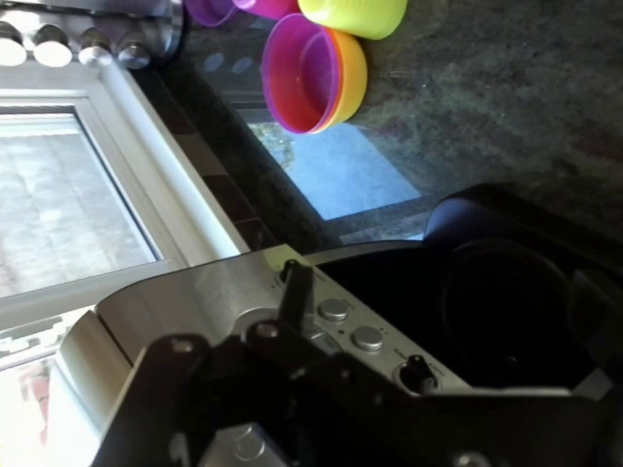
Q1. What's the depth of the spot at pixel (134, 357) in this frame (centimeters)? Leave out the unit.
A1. 19.6

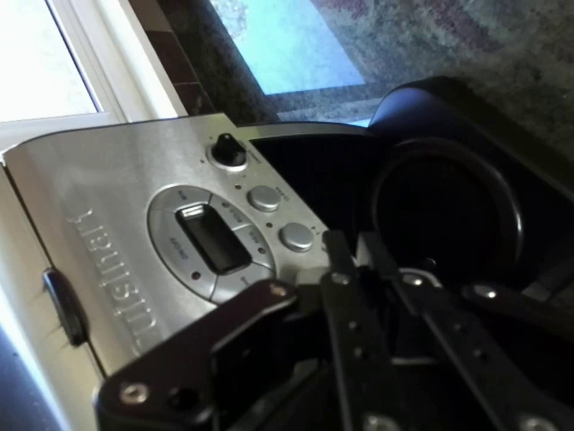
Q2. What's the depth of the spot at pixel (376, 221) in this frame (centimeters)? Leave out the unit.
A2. 40.1

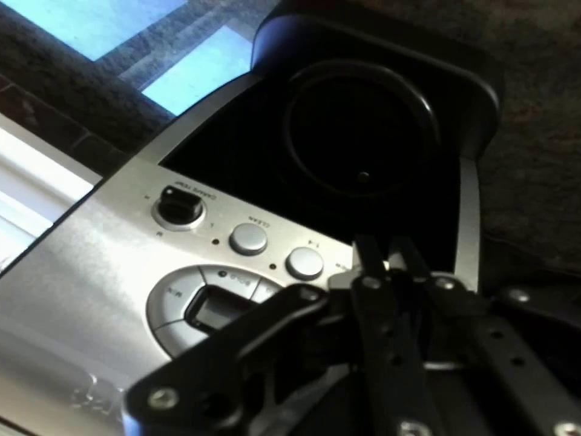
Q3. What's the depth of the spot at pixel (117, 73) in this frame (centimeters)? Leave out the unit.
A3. 48.5

